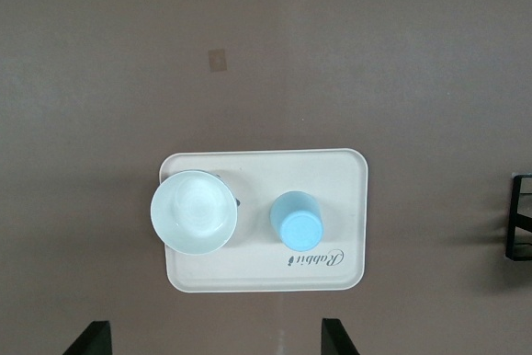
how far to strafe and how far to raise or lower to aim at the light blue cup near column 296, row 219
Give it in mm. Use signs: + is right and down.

(+81, +0)

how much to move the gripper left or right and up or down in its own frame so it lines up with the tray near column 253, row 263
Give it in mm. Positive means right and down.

(+29, +85)

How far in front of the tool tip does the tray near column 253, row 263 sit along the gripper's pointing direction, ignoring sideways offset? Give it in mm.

391

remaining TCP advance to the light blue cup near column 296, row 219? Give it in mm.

298

